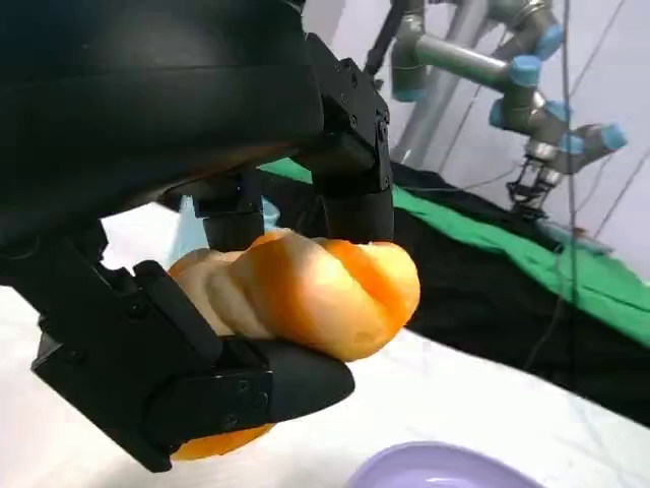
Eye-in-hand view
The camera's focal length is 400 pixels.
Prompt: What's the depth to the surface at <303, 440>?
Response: 24.5 cm.

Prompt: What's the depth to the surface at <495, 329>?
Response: 67.0 cm.

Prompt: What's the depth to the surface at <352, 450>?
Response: 25.3 cm.

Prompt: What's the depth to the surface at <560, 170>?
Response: 105.8 cm.

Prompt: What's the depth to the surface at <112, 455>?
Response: 18.8 cm.

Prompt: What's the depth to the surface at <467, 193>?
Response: 109.7 cm.

